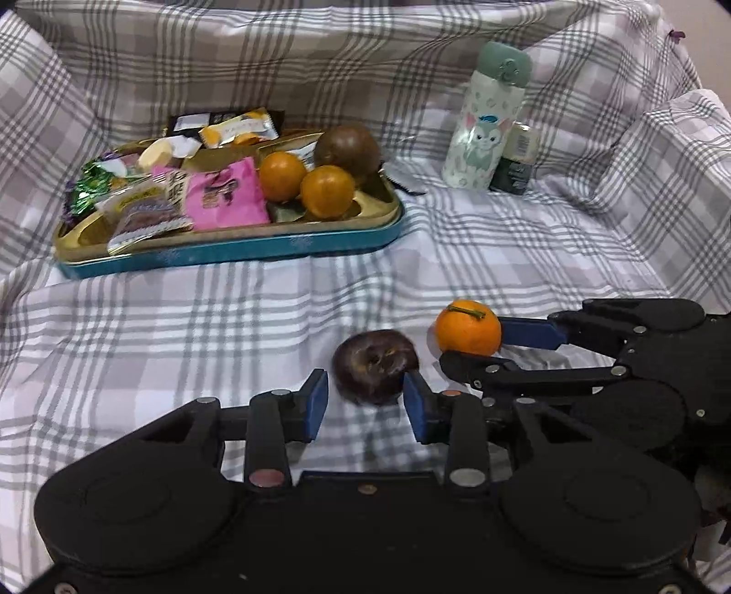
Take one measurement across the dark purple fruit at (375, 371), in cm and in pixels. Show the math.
True size ~ 4.0 cm
Edge pixels: (370, 330), (380, 406)
Size in the image = sqrt((380 - 370)**2 + (406 - 330)**2) = 77 px
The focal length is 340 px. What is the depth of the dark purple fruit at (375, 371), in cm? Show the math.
Distance from the camera = focal length * true size / size in the image = 340 * 4.0 / 77 = 17.7 cm
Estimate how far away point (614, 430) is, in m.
0.09
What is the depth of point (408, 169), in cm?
38.8
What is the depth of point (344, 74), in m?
0.33
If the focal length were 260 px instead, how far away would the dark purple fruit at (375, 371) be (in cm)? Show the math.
Distance from the camera = focal length * true size / size in the image = 260 * 4.0 / 77 = 13.5 cm
